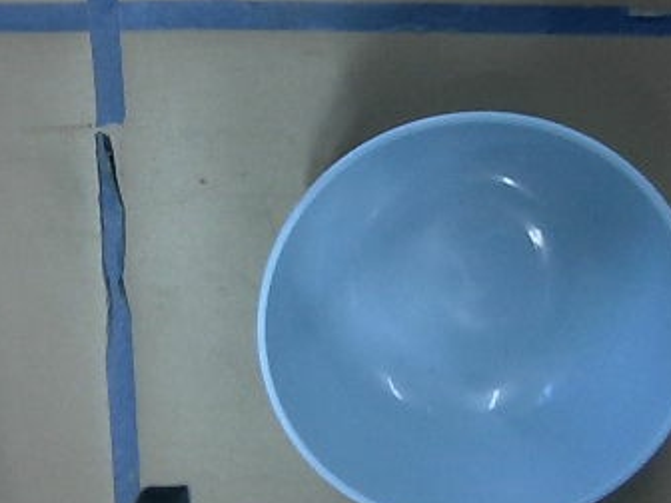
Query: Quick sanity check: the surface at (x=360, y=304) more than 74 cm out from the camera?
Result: No.
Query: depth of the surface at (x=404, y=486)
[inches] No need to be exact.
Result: 12 in.
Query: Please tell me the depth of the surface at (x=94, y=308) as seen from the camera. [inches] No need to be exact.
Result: 13 in.
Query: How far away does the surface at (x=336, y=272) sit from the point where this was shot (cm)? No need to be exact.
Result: 30 cm.
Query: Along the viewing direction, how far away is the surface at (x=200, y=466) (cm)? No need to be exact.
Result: 35 cm.
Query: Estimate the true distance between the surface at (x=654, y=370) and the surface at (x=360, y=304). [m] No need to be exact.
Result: 0.10 m.
